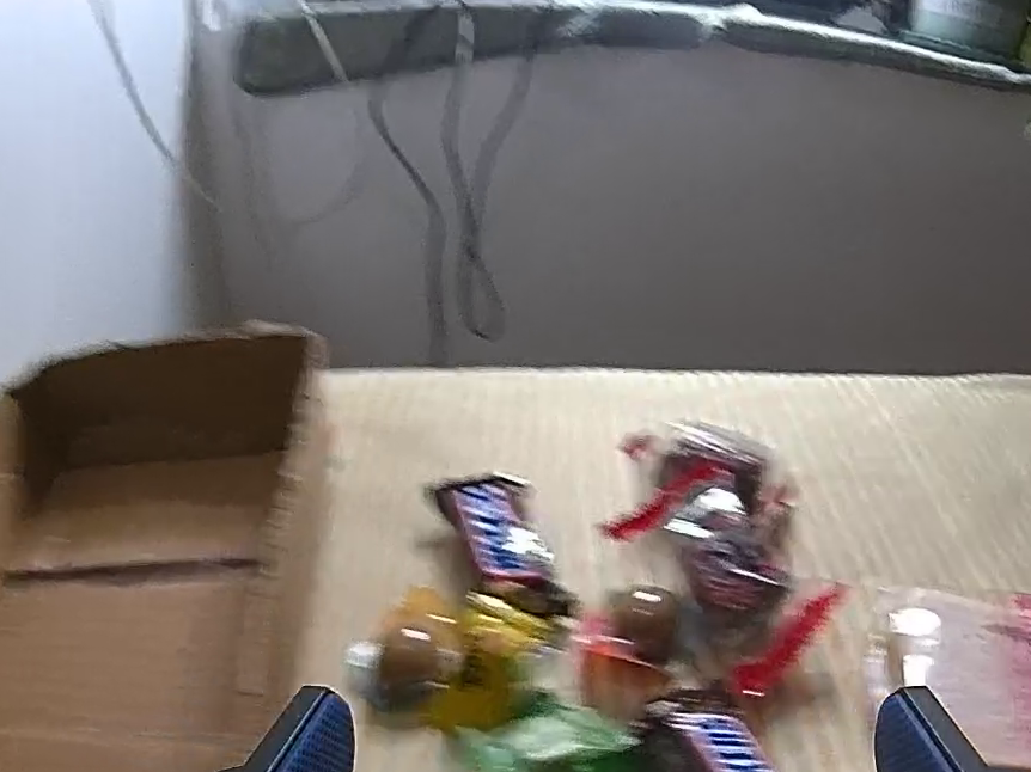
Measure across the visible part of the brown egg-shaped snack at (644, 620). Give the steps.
True size ≈ 2.7 cm
Opposite edges: (644, 586), (644, 661)
Size in pixels = 661 - 586 = 75 px
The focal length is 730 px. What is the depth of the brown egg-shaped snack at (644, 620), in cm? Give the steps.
Depth = focal length · true size / size in pixels = 730 · 2.7 / 75 = 26.3 cm
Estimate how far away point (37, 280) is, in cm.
35.7
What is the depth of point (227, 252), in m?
0.638
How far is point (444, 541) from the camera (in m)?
0.292
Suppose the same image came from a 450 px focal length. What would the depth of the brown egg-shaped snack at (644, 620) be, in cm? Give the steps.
Depth = focal length · true size / size in pixels = 450 · 2.7 / 75 = 16.2 cm
